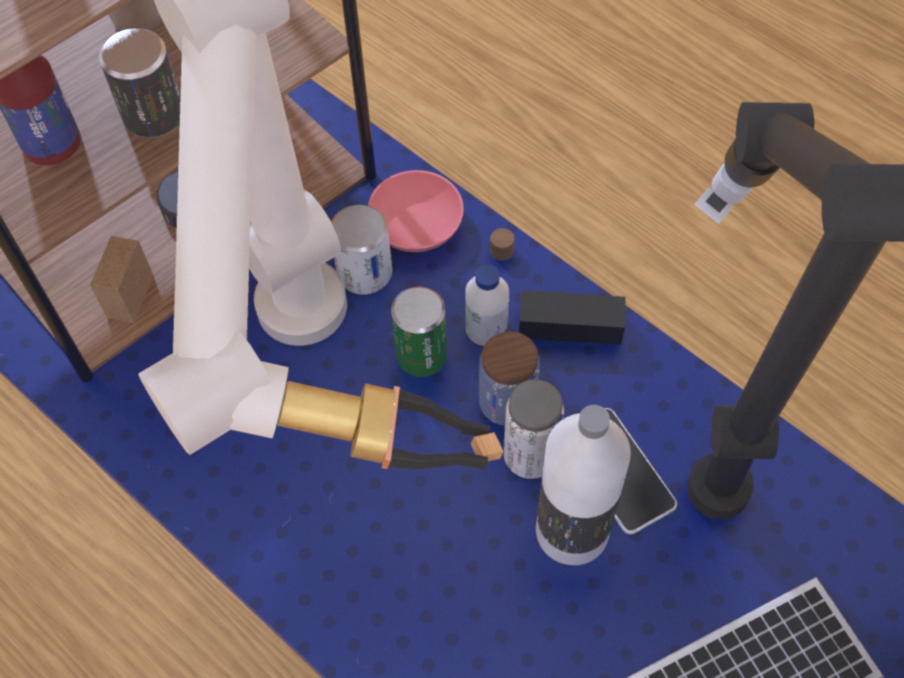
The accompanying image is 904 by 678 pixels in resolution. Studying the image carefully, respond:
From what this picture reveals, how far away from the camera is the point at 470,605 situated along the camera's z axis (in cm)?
144.0

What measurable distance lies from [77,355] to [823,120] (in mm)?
2051

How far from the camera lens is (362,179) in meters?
1.739

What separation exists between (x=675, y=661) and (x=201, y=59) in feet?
2.708

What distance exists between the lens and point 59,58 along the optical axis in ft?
4.952

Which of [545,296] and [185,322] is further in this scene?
[545,296]

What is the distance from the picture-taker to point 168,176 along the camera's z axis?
1.697 meters

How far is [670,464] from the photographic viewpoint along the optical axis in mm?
1523

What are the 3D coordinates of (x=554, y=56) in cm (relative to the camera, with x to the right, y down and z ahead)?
(25.7, -70.6, 308.1)

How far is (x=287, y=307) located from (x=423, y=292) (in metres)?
0.190

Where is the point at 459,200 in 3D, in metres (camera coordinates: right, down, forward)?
(0.011, -0.188, 1.679)

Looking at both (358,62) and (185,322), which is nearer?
(185,322)

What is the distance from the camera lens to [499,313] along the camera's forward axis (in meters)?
1.544

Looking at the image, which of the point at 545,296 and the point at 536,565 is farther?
the point at 545,296

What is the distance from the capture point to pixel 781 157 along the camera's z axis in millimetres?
1078

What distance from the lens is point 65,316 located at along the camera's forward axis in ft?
5.351

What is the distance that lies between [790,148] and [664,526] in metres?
0.577
